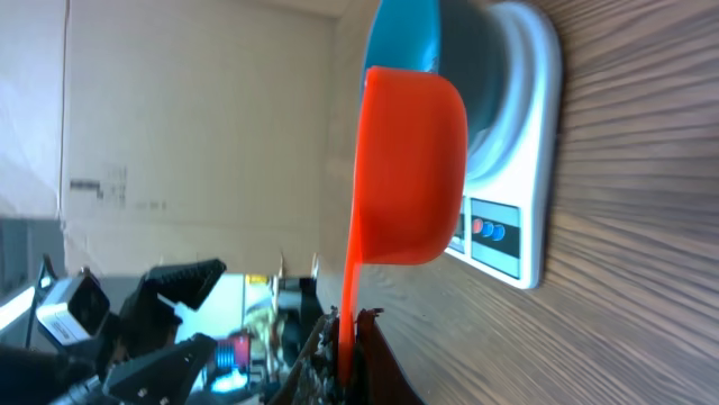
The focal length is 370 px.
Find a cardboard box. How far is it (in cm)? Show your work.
Location: (198, 74)
Endpoints: (64, 133), (322, 143)
Apparent span = sqrt((322 - 64)^2 + (143 - 133)^2) = 258 px
Actual span: about 67.2 cm
Depth = focal length * actual span / apparent span = 370 * 67.2 / 258 = 96.4 cm
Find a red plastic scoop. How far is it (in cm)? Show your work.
Location: (410, 161)
Endpoints: (351, 225), (450, 235)
Apparent span = sqrt((450 - 351)^2 + (235 - 225)^2) = 100 px
Actual span: about 2.7 cm
Depth = focal length * actual span / apparent span = 370 * 2.7 / 100 = 10.0 cm
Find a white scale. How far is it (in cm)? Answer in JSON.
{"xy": [498, 241], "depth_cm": 29.0}
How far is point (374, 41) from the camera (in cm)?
34.8
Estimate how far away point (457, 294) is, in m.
0.375
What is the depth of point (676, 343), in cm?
18.2
